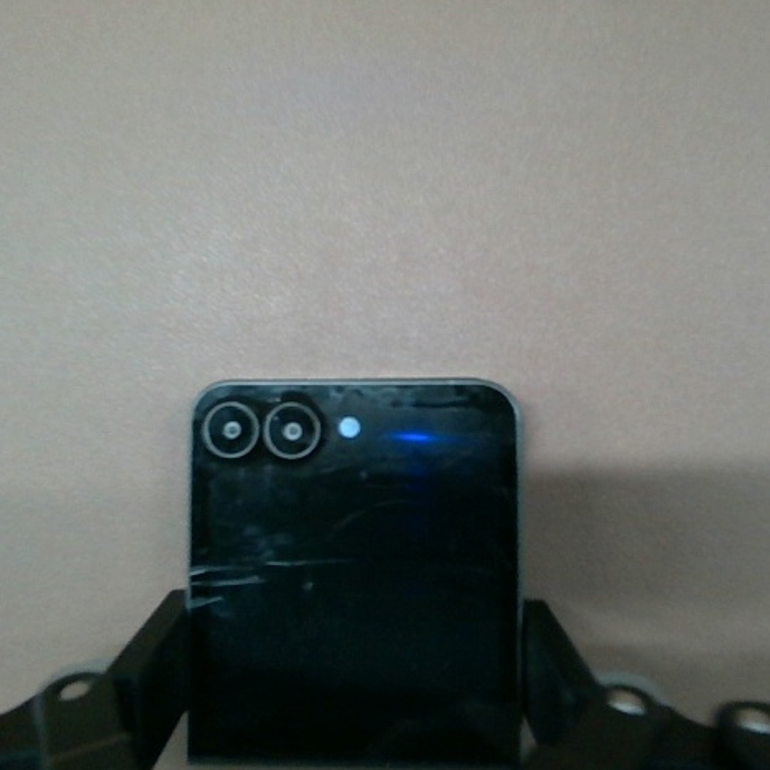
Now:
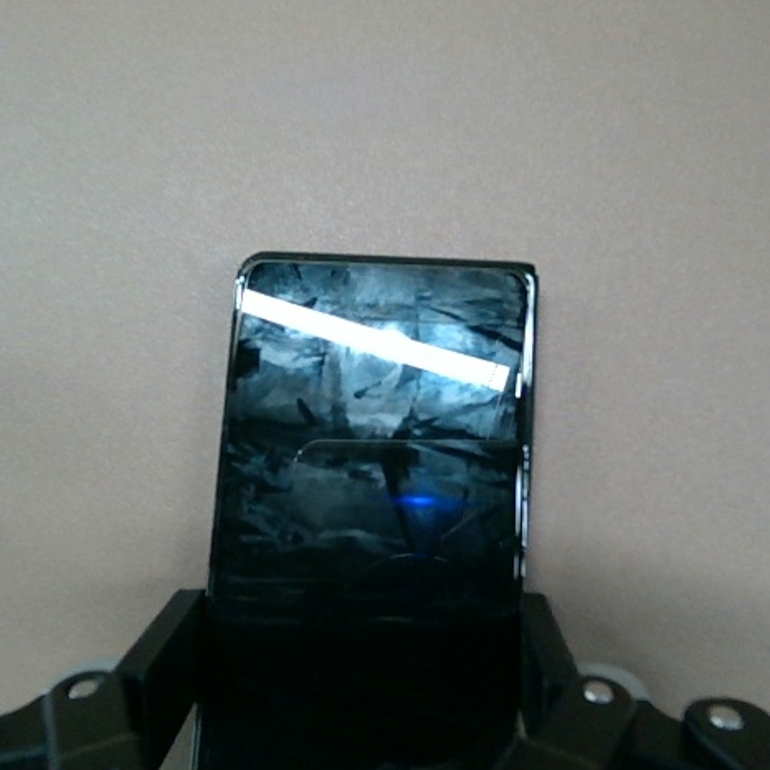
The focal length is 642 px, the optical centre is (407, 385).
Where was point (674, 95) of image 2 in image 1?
[290, 111]
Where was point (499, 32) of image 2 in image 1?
[101, 109]
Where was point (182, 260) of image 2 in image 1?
out of view
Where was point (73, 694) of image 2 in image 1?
on the gripper
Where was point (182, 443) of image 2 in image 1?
out of view
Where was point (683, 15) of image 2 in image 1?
[274, 26]
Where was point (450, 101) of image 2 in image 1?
[76, 198]
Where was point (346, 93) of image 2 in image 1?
out of view
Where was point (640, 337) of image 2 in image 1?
[330, 371]
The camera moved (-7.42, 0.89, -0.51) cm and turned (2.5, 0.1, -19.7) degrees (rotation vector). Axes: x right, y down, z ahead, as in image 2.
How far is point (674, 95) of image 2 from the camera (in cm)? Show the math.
In image 1: (290, 111)
Lens distortion: small
Without the rotation = (290, 111) rotated by (-2.5, -0.1, 19.7) degrees = (384, 120)
Parallax in x = 384 - 674 = -290 px
Pixels from centre = 384 - 407 = -23 px
Depth = (focal length * move right - pixels from centre * move ahead) / parallax = (642 * (-7.42) - (-23) * (-0.51)) / (-290) = (-4763.64 - 11.73) / (-290) = -4775.37 / (-290) = 16.5 cm
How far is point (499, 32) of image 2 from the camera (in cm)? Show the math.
In image 1: (101, 109)
Lens distortion: small
Without the rotation = (101, 109) rotated by (-2.5, -0.1, 19.7) degrees = (210, 56)
Parallax in x = 210 - 499 = -289 px
Pixels from centre = 210 - 407 = -197 px
Depth = (focal length * move right - pixels from centre * move ahead) / parallax = (642 * (-7.42) - (-197) * (-0.51)) / (-289) = (-4763.64 - 100.47) / (-289) = -4864.11 / (-289) = 16.8 cm
